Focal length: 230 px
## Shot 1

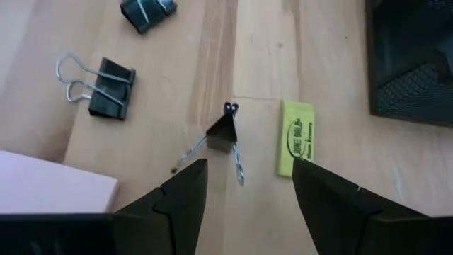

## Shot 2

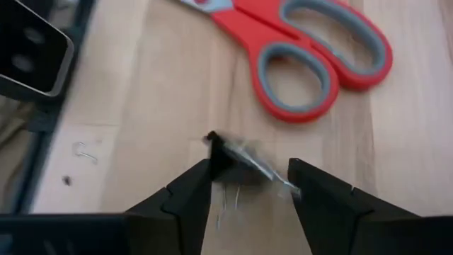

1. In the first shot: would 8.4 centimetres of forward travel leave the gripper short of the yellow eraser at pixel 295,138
nope
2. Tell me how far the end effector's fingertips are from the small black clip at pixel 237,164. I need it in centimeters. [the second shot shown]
0.7 centimetres
